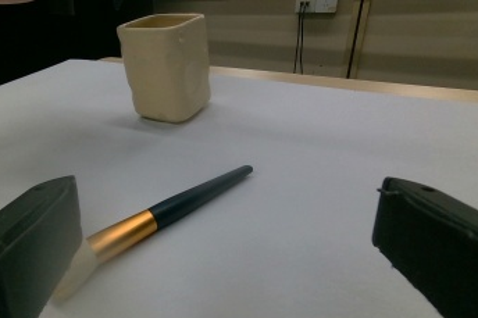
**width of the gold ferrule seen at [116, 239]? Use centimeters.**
1.8 centimeters

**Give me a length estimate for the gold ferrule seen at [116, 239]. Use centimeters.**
4.6 centimeters

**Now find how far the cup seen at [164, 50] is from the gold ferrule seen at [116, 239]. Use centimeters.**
19.9 centimeters

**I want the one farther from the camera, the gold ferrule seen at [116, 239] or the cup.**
the cup

